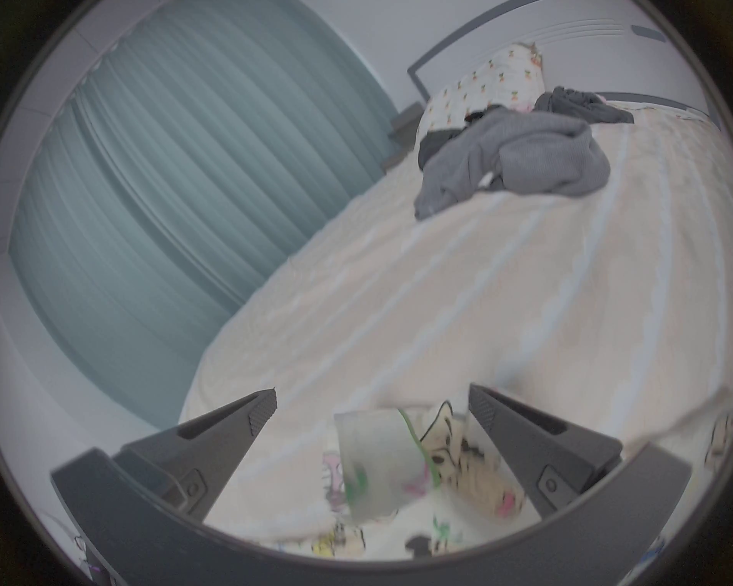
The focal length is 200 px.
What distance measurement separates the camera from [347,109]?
1.04m

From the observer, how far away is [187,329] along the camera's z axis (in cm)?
105.4

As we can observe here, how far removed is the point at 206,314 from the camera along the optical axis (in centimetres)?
107.8

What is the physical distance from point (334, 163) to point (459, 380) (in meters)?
1.35

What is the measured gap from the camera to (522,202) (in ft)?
0.70

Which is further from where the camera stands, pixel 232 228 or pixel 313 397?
pixel 232 228

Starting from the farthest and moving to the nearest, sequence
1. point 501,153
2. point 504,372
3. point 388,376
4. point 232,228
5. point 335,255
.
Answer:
point 232,228 → point 335,255 → point 501,153 → point 388,376 → point 504,372

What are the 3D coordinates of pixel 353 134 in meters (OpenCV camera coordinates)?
(-0.086, -1.050, 1.108)

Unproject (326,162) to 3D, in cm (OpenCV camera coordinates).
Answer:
(-25.2, -81.8, 109.6)

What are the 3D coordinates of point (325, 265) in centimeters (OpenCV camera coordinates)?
(-10.4, -7.0, 50.1)

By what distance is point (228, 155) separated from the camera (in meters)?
0.85

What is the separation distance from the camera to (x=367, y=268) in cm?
34.7

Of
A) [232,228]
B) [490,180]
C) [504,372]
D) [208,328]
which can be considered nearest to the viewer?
[504,372]

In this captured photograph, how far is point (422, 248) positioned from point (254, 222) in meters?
1.12

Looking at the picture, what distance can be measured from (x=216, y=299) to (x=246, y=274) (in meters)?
0.26

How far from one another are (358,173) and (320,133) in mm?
363

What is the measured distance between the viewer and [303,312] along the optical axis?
1.315ft

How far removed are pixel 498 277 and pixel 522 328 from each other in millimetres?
61

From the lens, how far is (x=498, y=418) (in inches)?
2.42

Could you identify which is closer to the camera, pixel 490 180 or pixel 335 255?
pixel 490 180

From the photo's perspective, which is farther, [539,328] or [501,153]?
[501,153]

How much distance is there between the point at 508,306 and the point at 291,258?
934mm

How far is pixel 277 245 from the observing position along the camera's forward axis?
114.0 cm
